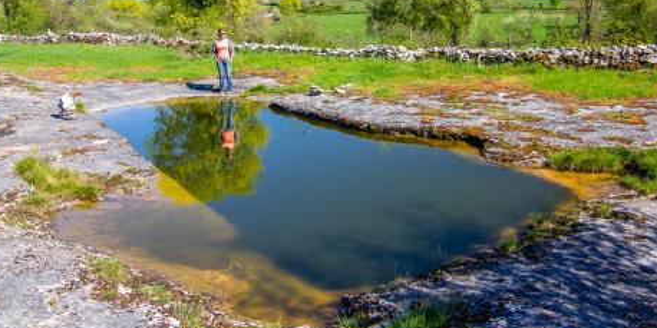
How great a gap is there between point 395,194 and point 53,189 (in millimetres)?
5521

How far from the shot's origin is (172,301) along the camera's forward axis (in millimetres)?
5620

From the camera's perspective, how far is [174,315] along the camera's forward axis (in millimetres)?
5243

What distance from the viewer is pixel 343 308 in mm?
5653

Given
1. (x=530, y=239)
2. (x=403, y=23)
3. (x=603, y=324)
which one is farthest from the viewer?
(x=403, y=23)

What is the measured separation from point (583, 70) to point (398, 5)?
18099 mm

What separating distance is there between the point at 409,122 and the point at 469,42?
2508 centimetres

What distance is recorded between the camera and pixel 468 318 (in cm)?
481

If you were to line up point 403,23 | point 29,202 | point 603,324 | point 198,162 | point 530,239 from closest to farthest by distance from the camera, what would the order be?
point 603,324 < point 530,239 < point 29,202 < point 198,162 < point 403,23

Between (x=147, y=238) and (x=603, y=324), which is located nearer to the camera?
(x=603, y=324)

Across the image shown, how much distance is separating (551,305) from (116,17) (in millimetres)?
52780

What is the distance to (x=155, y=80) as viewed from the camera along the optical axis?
73.3 feet

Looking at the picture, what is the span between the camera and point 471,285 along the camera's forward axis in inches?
217

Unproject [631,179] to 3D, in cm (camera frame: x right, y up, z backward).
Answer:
(503, -26, -865)

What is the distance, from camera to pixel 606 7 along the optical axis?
3288 cm

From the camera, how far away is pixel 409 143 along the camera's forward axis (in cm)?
1253

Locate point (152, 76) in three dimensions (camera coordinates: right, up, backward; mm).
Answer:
(-7255, 3646, -23159)

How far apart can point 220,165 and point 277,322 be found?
252 inches

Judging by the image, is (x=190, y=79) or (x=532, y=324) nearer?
(x=532, y=324)

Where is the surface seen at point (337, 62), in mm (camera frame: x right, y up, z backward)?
(451, 4657, -24763)

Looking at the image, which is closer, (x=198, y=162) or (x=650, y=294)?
(x=650, y=294)

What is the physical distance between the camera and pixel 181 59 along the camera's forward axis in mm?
27345

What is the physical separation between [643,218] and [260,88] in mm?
14671
